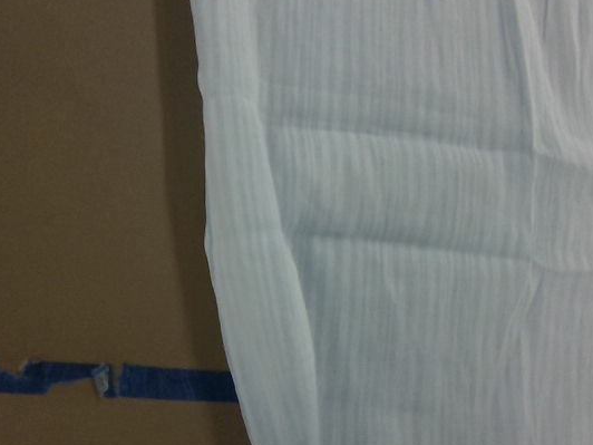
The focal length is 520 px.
[INFO] real distance the point at [305, 282] to the point at [27, 432] (centimeters): 10.0
[INFO] lens-to-point at [295, 154] distance (centimeters): 18.7
[INFO] the point at [27, 432] distance to camera (centimeters): 15.6
